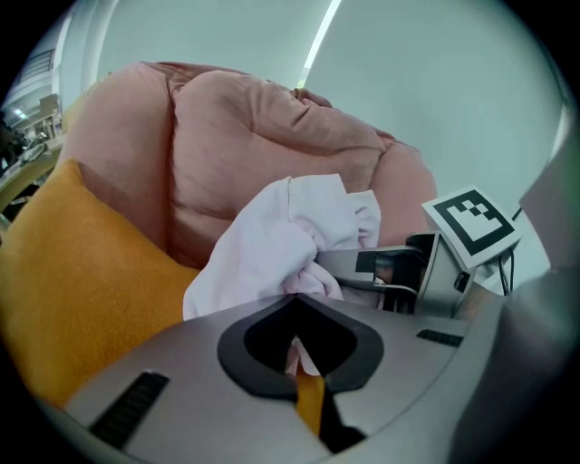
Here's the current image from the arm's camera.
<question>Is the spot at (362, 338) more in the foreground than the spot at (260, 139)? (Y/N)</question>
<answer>Y</answer>
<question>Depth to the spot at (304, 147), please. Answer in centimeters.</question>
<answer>approximately 17.3 cm</answer>
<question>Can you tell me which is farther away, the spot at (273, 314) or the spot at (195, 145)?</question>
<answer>the spot at (195, 145)</answer>
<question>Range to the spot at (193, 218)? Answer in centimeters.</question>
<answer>approximately 16.7 cm</answer>
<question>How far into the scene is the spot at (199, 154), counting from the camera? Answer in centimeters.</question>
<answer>approximately 13.8 cm</answer>
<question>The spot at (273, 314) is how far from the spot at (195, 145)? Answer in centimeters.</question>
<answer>approximately 20.0 cm</answer>
